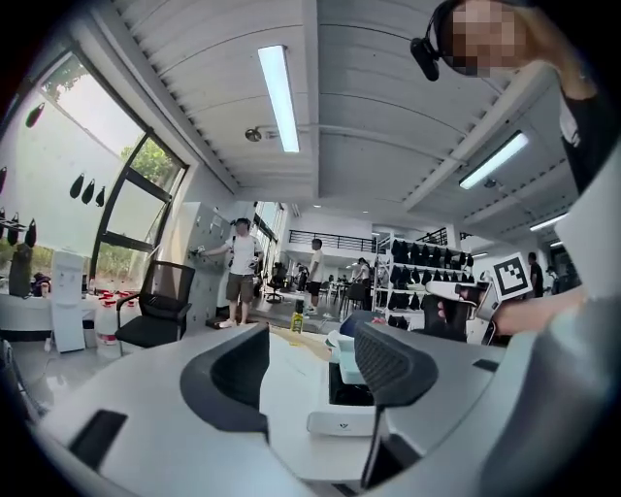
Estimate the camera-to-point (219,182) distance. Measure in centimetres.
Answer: Roughly 258 centimeters.
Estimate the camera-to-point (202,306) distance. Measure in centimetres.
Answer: Roughly 190 centimeters.
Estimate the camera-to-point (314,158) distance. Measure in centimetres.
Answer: Roughly 191 centimeters.
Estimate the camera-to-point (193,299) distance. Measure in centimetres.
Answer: Roughly 173 centimeters.
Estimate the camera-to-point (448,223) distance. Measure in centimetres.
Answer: Roughly 277 centimeters.
